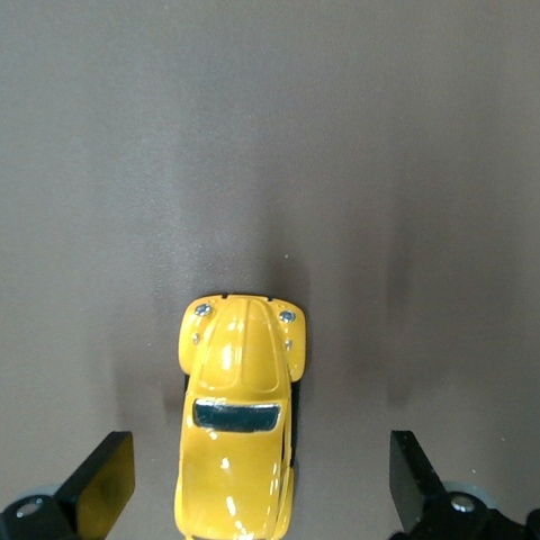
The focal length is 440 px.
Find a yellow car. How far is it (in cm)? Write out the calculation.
Location: (243, 343)
Endpoints: (184, 416), (291, 419)
Span in pixels = sqrt((291 - 184)^2 + (419 - 416)^2) = 107 px
True span ≈ 3.8 cm
Depth = focal length * true span / span in pixels = 440 * 3.8 / 107 = 15.6 cm
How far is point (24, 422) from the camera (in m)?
0.176
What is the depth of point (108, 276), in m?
0.170
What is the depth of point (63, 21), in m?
0.159
